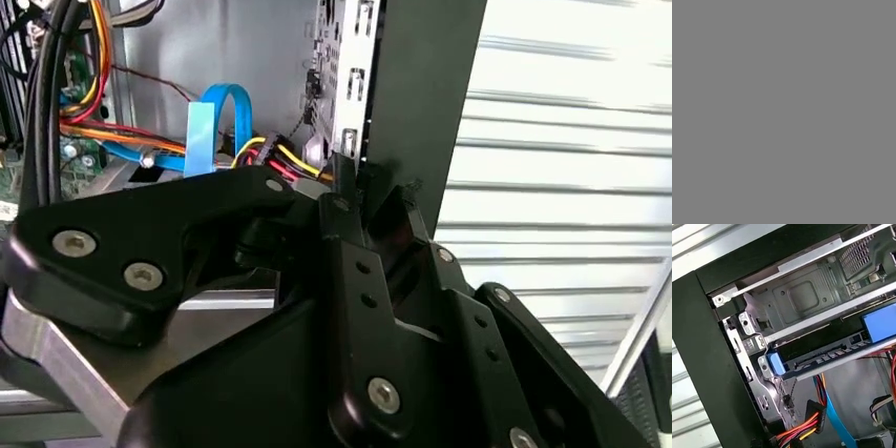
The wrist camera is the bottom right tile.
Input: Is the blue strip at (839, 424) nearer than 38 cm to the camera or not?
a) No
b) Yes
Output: b)
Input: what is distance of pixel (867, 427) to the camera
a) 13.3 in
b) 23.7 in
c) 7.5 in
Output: a)
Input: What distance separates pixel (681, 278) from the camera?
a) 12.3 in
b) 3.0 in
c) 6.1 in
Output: c)
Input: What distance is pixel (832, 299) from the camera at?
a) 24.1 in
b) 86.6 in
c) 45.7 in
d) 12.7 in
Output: d)
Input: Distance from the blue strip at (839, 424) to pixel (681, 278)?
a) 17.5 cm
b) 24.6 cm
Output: a)
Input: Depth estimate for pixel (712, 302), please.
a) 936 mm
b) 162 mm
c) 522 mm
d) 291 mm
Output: b)
